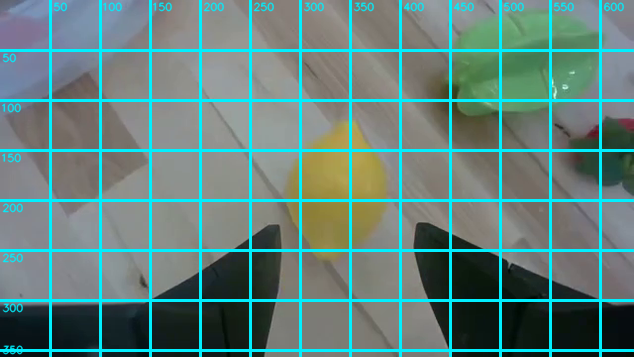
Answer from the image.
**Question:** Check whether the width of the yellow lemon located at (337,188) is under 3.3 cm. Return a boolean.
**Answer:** false

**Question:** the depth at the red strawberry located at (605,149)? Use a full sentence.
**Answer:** From where the picture was taken, the red strawberry located at (605,149) is about 15.2 cm away.

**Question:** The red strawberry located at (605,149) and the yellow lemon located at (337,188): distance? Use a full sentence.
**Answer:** Taking depth into account, the red strawberry located at (605,149) and the yellow lemon located at (337,188) are 13.3 cm apart.

